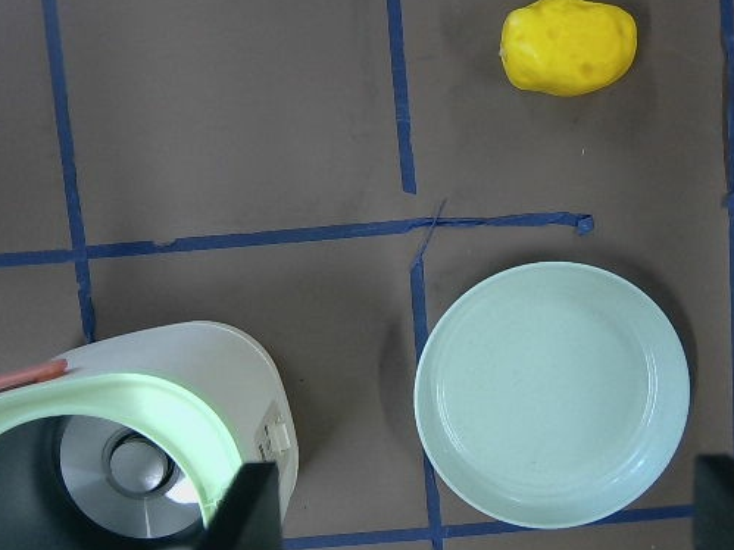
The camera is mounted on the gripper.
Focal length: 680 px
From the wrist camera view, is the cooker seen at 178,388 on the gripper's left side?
yep

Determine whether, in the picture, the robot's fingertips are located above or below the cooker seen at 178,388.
below

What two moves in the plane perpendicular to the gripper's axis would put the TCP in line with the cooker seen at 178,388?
left 5.6in / down 1.7in

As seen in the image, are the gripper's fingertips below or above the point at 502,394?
below

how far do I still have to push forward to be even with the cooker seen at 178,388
7.4in

